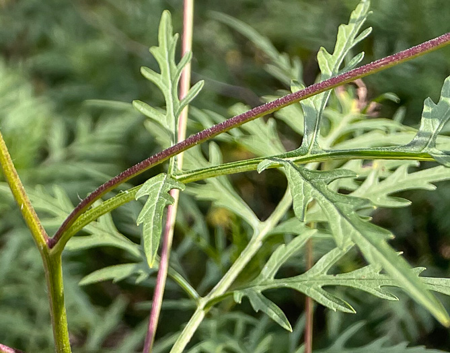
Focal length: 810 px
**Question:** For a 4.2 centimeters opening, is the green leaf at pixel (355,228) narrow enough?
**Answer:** Yes.

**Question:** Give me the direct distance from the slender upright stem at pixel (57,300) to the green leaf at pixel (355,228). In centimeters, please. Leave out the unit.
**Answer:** 6.0

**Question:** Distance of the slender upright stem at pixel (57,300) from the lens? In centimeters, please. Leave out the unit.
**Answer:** 15.2

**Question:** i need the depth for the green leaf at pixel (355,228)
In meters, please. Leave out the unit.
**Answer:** 0.125

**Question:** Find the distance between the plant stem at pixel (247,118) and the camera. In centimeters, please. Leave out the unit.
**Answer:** 13.5

